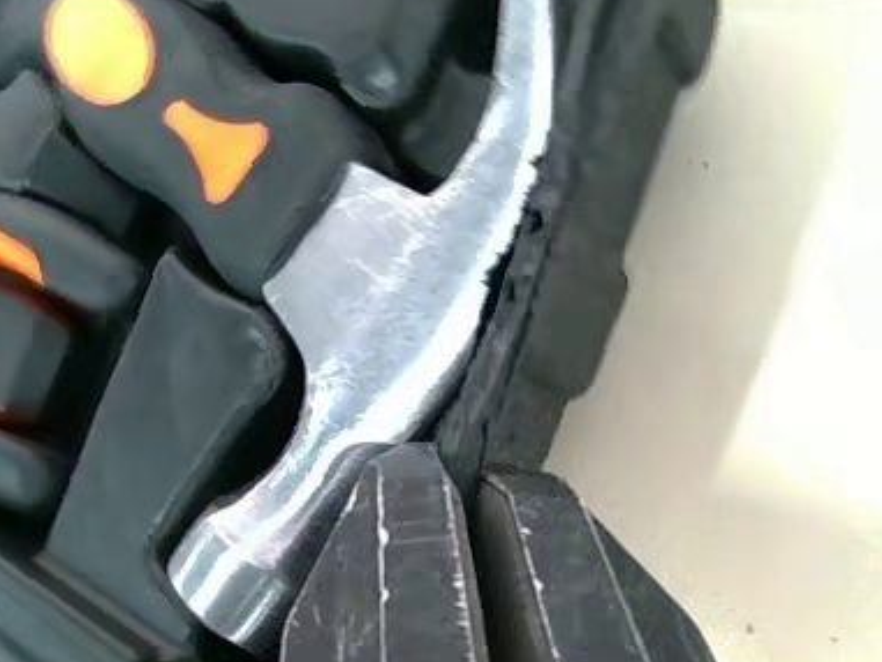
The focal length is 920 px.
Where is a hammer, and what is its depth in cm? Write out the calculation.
Pixel: (369, 299)
Endpoints: (188, 605), (553, 28)
Apparent size = sqrt((553 - 188)^2 + (605 - 28)^2) = 683 px
Physical size ≈ 8.0 cm
Depth = focal length * physical size / apparent size = 920 * 8.0 / 683 = 10.8 cm
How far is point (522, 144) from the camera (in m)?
0.098
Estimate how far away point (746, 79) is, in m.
0.130
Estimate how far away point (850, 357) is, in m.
0.113
